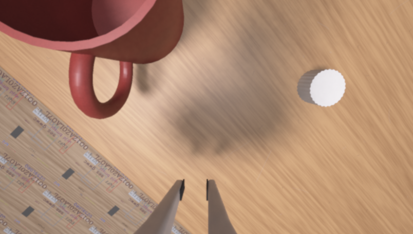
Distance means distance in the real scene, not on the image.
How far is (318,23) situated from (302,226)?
222 millimetres

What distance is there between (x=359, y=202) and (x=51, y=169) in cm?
106.9

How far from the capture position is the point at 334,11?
0.189 meters

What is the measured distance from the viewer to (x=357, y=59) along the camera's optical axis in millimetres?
201

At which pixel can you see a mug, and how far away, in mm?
(90, 22), 167 mm

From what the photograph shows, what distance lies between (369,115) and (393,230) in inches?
6.12

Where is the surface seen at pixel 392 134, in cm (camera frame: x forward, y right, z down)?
(22.1, 20.3, 1.9)

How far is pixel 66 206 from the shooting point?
91.9 cm

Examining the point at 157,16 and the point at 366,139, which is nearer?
the point at 157,16

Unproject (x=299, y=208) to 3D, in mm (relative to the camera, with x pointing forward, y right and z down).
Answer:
(232, 106, 105)

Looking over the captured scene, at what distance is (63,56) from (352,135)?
0.972 feet

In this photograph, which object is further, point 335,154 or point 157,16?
point 335,154

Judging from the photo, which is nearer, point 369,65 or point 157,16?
point 157,16

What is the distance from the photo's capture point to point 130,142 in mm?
201

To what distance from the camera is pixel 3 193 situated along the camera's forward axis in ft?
2.902

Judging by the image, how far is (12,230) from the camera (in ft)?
3.034

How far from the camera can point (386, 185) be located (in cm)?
23.4

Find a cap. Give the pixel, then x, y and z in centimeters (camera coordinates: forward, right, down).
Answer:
[321,87], at (18.0, 10.2, -2.7)

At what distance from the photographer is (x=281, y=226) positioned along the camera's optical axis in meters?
0.235
